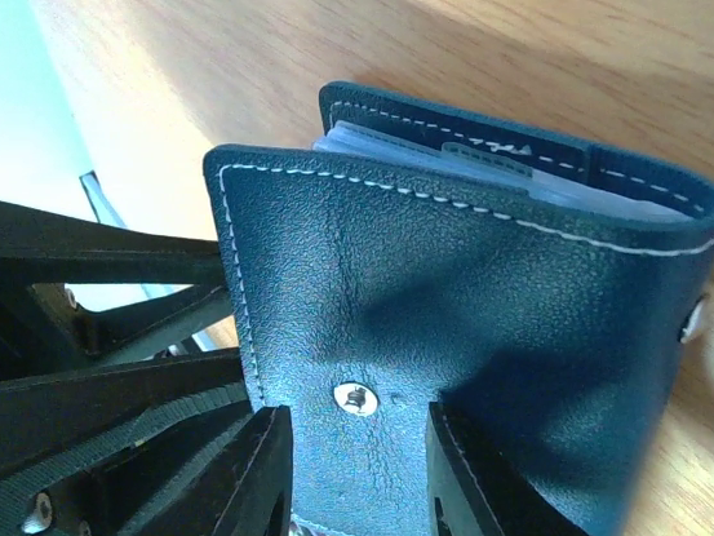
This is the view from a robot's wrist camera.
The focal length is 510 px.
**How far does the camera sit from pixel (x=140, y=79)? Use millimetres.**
216 millimetres

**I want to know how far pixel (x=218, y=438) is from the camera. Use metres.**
0.125 metres

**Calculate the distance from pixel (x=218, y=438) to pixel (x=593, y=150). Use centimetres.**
10.4 centimetres

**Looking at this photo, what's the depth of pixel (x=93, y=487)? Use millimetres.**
125 millimetres

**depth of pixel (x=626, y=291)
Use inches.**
2.5 inches

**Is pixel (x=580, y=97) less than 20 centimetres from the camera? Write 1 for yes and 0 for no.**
1

